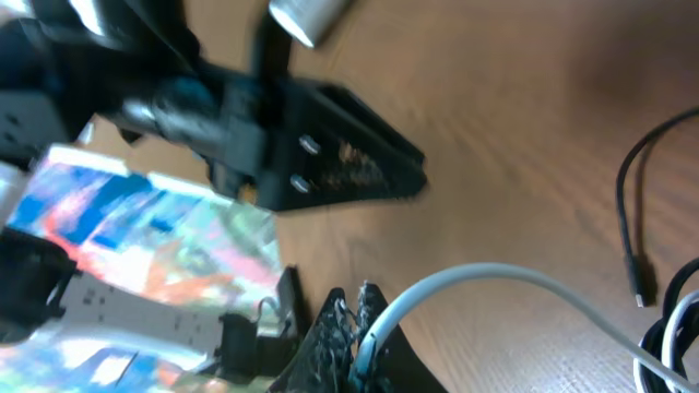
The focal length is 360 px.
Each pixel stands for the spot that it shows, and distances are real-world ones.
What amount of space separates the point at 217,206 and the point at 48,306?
2.273 feet

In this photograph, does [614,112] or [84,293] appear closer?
[614,112]

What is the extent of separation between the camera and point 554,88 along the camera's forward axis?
317 millimetres

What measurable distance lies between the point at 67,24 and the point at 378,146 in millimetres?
169

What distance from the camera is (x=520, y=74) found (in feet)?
1.170

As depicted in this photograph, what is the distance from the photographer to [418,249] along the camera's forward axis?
1.367 feet

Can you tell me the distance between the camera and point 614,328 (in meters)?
0.219

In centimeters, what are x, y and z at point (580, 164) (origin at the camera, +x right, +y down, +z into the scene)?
(18.4, -2.4, 27.6)

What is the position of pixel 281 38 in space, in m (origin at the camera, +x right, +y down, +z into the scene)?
(-0.033, -0.080, 0.180)

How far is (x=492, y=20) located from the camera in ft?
1.373

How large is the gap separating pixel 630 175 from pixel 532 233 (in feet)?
0.265

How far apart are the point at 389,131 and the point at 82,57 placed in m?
0.175

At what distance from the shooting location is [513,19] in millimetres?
388

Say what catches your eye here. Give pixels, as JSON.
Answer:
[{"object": "thin white cable", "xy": [493, 271]}]

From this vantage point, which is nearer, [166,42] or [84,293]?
[166,42]

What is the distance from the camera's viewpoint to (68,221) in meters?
0.944

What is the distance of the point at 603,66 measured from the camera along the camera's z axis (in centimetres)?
28.3

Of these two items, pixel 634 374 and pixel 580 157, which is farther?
pixel 580 157
